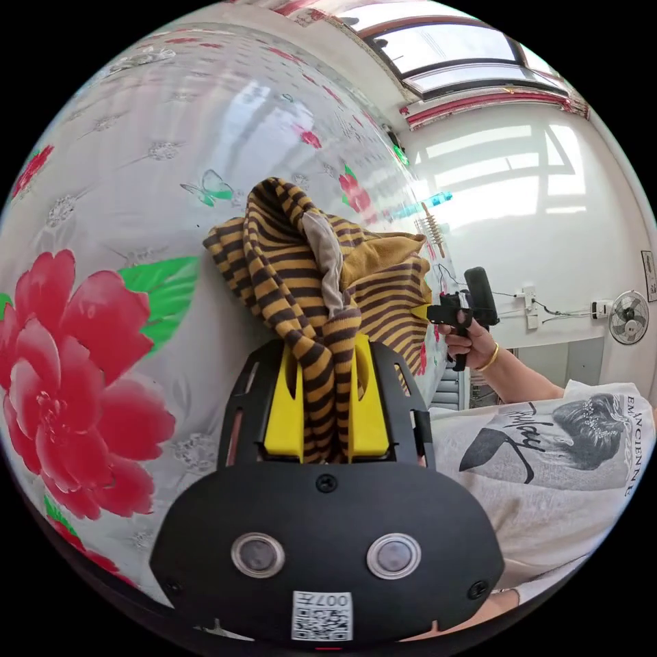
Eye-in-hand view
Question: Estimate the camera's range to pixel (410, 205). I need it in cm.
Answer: 77.5 cm.

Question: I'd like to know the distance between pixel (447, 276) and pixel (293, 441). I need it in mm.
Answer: 1417 mm.

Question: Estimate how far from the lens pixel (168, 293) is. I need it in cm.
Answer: 10.6 cm.

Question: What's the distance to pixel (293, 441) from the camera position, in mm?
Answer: 62 mm.

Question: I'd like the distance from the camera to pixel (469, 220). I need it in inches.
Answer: 42.5 in.

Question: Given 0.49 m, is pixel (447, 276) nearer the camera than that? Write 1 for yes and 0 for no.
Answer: 0

